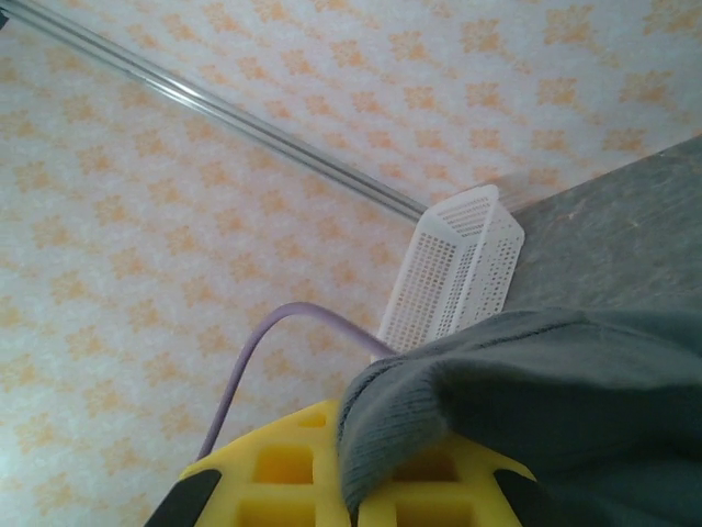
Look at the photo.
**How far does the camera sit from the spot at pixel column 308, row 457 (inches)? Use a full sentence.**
The range from the camera to the spot at pixel column 308, row 457 is 2.8in.

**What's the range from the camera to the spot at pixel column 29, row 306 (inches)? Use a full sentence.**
The spot at pixel column 29, row 306 appears at a camera distance of 26.0in.

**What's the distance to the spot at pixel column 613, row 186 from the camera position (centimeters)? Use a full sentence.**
The camera is separated from the spot at pixel column 613, row 186 by 60.5cm.

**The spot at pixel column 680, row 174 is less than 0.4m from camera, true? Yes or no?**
No

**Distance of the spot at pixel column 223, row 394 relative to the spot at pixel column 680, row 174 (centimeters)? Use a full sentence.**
The spot at pixel column 680, row 174 and the spot at pixel column 223, row 394 sit about 73.6cm from each other.

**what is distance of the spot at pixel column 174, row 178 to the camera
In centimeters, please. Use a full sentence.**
Looking through the camera, the spot at pixel column 174, row 178 is about 77.6cm away.

